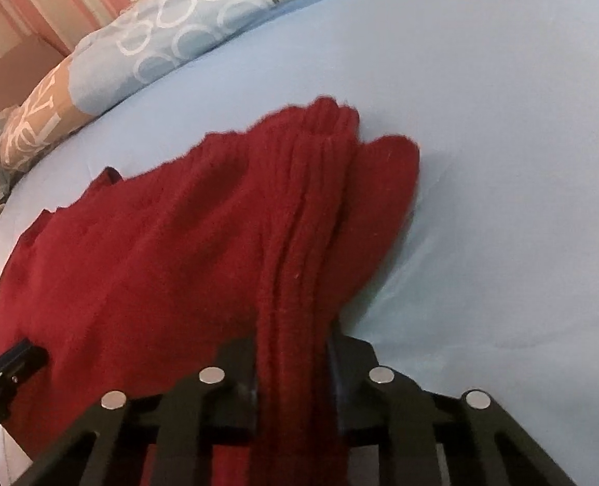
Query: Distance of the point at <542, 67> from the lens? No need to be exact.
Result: About 16 centimetres
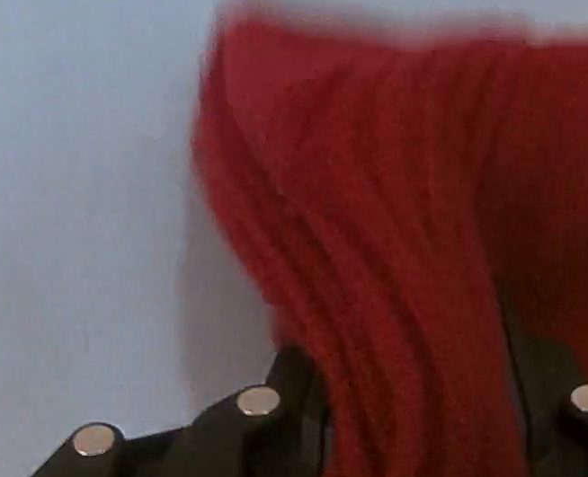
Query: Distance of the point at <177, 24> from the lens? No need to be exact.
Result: About 28 centimetres
